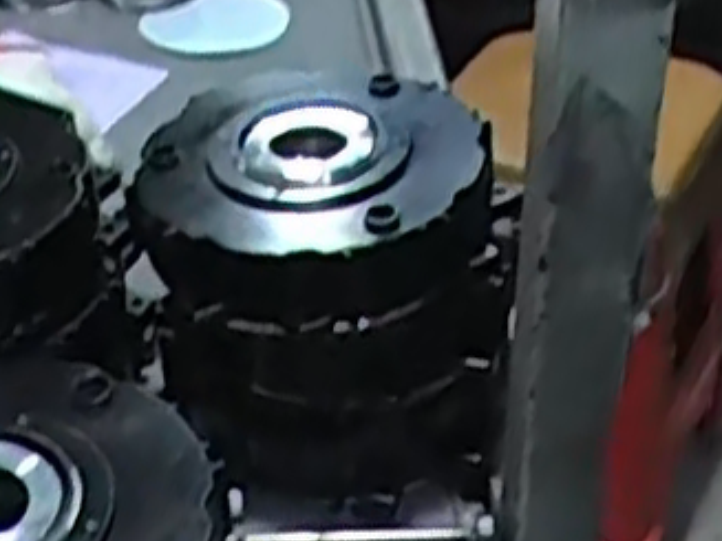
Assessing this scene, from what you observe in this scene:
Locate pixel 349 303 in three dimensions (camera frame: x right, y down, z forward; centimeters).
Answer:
(-0.5, 1.5, 64.6)

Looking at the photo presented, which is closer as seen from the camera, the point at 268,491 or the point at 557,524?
the point at 557,524

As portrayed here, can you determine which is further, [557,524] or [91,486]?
[557,524]

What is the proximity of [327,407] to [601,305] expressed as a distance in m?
0.163

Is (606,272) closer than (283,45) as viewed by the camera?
Yes

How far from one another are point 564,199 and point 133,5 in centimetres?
65.8

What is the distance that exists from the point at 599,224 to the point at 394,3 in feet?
1.869

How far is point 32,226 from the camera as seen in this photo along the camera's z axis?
24.90 inches

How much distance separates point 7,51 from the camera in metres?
0.988

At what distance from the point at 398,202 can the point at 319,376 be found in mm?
94

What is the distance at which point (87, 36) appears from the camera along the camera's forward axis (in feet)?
3.645

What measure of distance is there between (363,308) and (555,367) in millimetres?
104

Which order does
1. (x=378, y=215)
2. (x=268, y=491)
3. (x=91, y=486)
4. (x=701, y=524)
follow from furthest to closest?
(x=701, y=524) → (x=268, y=491) → (x=378, y=215) → (x=91, y=486)

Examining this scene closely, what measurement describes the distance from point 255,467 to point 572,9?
0.319 m

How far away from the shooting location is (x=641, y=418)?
1535 millimetres

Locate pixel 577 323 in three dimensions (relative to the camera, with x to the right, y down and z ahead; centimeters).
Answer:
(8.8, 2.2, 57.2)

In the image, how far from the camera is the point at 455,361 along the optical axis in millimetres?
668

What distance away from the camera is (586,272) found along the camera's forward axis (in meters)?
0.548

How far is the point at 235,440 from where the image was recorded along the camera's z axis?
27.20 inches

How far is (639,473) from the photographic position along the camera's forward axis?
154.9 centimetres

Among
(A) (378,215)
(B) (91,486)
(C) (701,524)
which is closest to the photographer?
(B) (91,486)

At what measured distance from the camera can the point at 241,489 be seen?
0.687m

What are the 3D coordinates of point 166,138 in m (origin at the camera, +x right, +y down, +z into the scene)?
(-0.097, -0.066, 0.694)
